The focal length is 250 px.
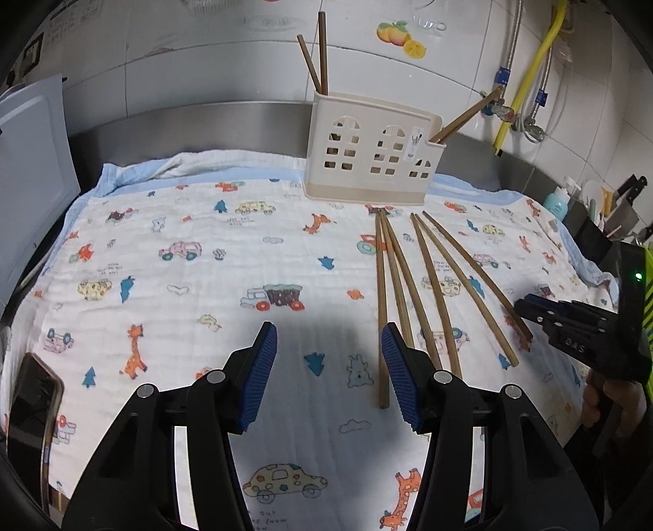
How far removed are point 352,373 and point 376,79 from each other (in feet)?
1.453

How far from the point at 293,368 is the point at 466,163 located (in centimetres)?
54.0

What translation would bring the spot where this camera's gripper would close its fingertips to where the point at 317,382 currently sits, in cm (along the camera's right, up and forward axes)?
(-0.8, -4.9, 3.4)

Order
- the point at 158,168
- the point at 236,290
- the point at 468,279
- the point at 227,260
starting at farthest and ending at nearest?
the point at 158,168 → the point at 468,279 → the point at 227,260 → the point at 236,290

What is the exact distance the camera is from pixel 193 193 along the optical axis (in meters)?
0.309

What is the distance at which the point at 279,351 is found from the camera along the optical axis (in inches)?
6.98

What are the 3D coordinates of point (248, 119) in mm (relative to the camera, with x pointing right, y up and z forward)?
(-128, 229, 336)

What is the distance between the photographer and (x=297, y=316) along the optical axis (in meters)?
0.202

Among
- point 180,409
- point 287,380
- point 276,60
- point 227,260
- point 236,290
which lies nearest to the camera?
point 180,409

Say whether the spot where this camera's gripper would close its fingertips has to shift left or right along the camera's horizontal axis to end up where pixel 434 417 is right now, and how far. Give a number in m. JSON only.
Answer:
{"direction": "right", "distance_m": 0.032}

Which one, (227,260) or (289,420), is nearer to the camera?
(289,420)

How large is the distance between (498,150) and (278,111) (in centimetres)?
50.0

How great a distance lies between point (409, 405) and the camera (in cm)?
7.3

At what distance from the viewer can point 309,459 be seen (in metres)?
0.123

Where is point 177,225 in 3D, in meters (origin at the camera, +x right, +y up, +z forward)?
(-0.180, 0.046, 0.257)

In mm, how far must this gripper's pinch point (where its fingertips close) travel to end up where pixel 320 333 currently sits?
67

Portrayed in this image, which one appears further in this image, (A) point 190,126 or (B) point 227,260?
(A) point 190,126

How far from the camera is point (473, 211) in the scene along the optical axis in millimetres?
407

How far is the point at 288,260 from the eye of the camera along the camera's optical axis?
24.6 centimetres

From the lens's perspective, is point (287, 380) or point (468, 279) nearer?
point (287, 380)

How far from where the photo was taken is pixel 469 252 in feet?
1.017

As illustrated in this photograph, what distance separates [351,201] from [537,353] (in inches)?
12.39

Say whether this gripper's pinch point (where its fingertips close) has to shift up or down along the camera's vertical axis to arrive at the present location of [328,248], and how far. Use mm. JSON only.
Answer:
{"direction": "up", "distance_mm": 51}

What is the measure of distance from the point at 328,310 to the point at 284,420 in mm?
100

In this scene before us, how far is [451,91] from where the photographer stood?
370mm

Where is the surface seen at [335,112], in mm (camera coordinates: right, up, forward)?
(7, 174, 254)

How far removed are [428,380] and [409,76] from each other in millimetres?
479
